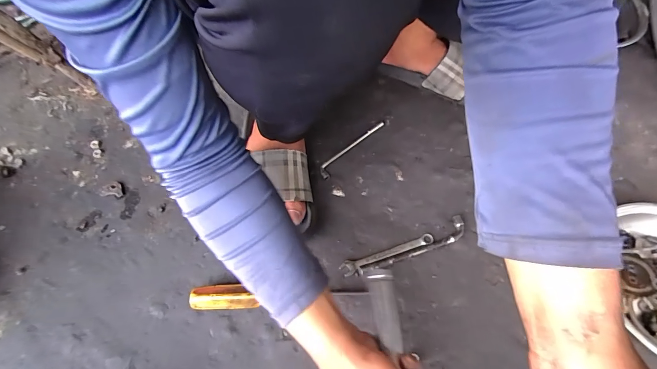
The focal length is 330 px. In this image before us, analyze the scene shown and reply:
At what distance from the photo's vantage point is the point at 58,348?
0.390 m

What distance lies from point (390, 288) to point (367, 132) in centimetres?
29.8

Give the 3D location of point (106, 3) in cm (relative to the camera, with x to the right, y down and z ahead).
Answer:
(-13.6, -11.1, 20.0)

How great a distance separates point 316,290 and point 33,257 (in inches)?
16.84

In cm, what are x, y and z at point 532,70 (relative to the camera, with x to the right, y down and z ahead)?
(13.7, -7.6, 21.8)

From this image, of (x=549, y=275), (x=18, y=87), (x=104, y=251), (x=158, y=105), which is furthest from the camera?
(x=18, y=87)

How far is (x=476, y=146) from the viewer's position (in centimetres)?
25.0

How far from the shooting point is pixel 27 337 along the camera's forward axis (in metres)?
0.400

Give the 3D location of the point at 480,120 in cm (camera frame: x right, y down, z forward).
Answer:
(11.3, -4.7, 24.3)

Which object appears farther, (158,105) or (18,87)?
(18,87)

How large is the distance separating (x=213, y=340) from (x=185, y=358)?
0.120 ft

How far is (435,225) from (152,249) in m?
0.409

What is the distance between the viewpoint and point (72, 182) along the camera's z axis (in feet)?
1.730

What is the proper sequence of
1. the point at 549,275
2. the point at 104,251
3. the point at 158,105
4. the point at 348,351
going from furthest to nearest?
the point at 104,251, the point at 348,351, the point at 158,105, the point at 549,275

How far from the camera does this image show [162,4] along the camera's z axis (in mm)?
220

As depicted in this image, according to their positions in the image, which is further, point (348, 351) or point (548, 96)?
point (348, 351)

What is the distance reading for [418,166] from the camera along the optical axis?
1.773ft

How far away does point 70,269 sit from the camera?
0.451 m

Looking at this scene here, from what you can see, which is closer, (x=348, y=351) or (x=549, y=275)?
(x=549, y=275)

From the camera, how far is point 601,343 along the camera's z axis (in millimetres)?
182

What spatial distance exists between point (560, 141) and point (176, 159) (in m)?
0.294

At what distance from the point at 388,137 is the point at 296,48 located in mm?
434

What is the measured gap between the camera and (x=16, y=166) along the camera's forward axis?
1.785ft
